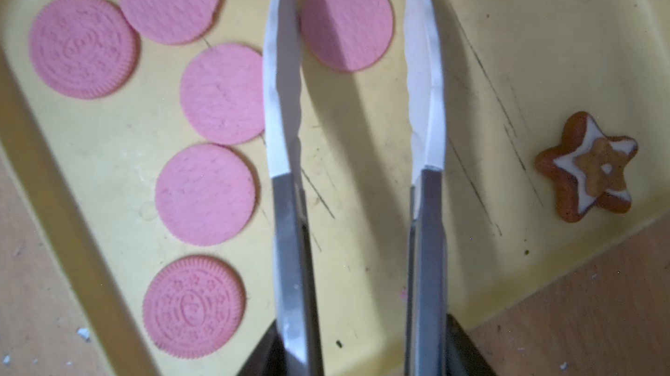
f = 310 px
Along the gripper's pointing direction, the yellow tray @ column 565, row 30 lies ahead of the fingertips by 10.9 centimeters.
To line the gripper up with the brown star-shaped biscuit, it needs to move 10.7 centimeters to the right.
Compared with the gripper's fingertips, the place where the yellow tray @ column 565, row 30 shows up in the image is higher.
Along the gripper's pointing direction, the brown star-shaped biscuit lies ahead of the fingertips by 6.9 centimeters.
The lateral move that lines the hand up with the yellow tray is 10.7 centimeters to the right.
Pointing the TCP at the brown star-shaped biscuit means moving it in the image up.
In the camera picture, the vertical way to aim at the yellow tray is up.
